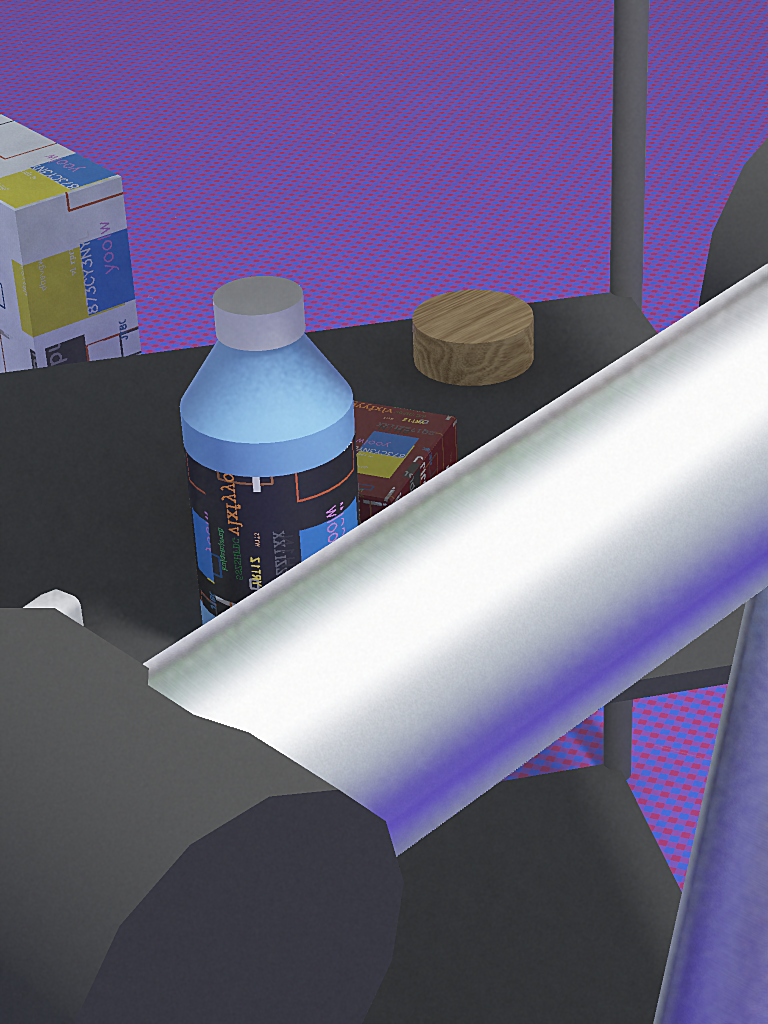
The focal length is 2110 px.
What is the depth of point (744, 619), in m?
0.569
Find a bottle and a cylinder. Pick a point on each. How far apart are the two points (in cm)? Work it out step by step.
Bottle: at (265, 445), depth ≈ 69.7 cm
Cylinder: at (473, 337), depth ≈ 90.9 cm
Gap in the image plane ≈ 9.4 cm
Depth gap = 90.9 - 69.7 = 21.2 cm
Total distance = √(gap in the image plane² + depth gap²) = √(9.4² + 21.2²) = 23.2 cm
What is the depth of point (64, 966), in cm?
37.2
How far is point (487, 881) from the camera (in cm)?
105.8
